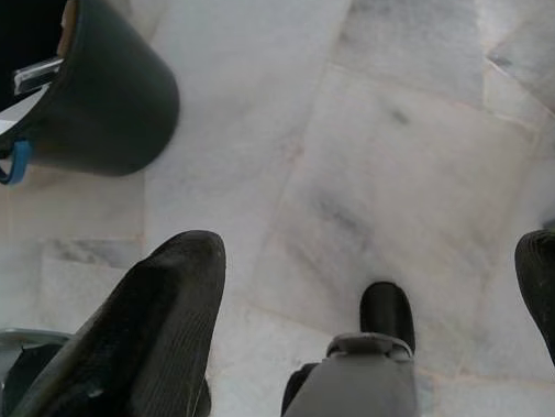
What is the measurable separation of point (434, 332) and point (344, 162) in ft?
0.89

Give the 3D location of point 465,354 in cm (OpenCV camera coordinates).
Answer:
(25.4, 19.8, 59.1)

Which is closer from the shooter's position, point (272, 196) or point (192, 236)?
point (192, 236)

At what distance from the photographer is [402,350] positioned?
0.40 m

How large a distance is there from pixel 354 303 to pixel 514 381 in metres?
0.23

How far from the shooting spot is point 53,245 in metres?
0.77

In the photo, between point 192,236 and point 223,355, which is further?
point 223,355

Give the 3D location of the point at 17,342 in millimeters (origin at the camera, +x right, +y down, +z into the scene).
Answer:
(-213, 110, 377)

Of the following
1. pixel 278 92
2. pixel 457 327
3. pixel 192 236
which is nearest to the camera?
pixel 192 236

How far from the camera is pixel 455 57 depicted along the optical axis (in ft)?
2.06

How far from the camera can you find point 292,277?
657 mm

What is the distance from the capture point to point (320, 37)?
2.225 ft

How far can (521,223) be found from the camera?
58.7 centimetres

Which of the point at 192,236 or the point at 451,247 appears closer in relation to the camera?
the point at 192,236

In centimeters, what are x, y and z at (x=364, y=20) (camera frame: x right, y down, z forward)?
(13.0, -28.2, 66.4)

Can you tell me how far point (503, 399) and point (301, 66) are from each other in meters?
0.55

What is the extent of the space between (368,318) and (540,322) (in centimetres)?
52.2

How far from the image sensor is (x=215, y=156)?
0.70 m

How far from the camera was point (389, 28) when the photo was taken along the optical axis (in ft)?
2.15

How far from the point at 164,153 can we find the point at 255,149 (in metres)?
0.15

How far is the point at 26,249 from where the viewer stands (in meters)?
0.78

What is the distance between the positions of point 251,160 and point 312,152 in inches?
3.77

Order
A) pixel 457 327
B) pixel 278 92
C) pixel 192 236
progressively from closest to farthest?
pixel 192 236
pixel 457 327
pixel 278 92
